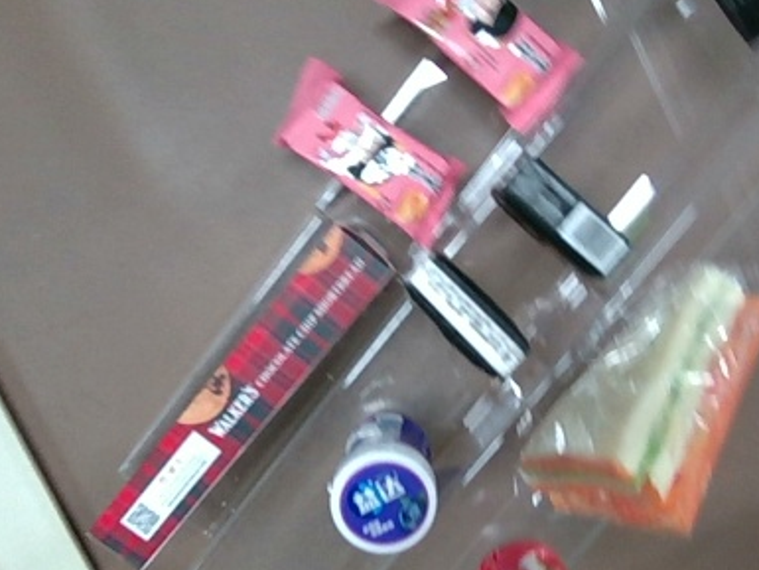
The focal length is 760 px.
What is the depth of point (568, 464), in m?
0.335
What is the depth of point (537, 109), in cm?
47.2
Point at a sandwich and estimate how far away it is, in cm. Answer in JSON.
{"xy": [657, 419], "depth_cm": 31.7}
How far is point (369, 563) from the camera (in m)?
0.495
